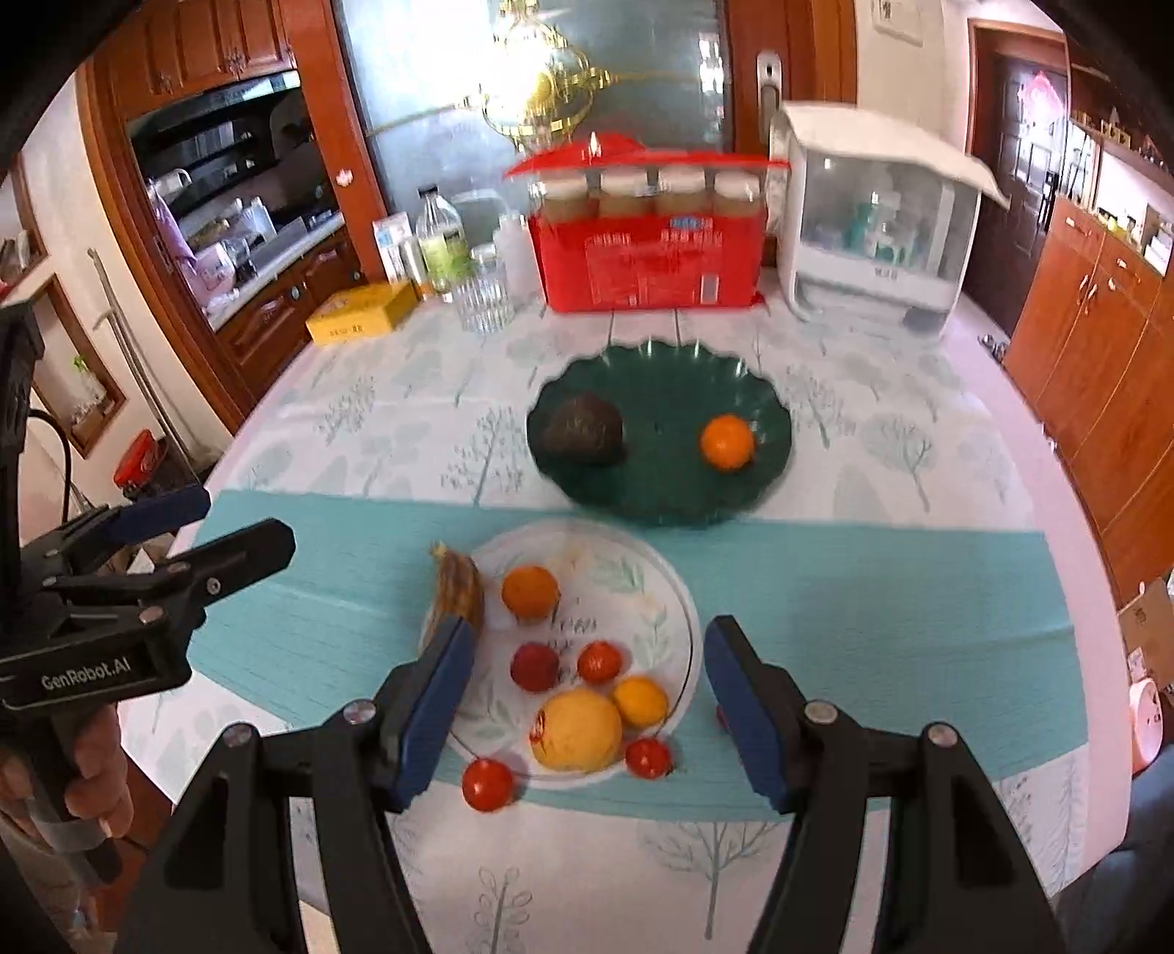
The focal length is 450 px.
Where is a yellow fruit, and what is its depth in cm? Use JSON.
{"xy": [576, 729], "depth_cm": 22.5}
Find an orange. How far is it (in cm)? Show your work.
Pixel: (726, 441)
Edge pixels: (705, 427), (752, 460)
Size in pixels = √((752 - 705)² + (460 - 427)²) = 57 px
Real size ≈ 4.8 cm
Distance = focal length × real size / size in pixels = 450 × 4.8 / 57 = 37.9 cm
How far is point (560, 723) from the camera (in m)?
0.227
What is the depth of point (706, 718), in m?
0.261
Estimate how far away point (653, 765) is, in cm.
23.0
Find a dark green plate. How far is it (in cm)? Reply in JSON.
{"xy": [660, 382], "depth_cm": 44.5}
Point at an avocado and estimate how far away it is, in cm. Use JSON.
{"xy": [583, 430], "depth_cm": 35.7}
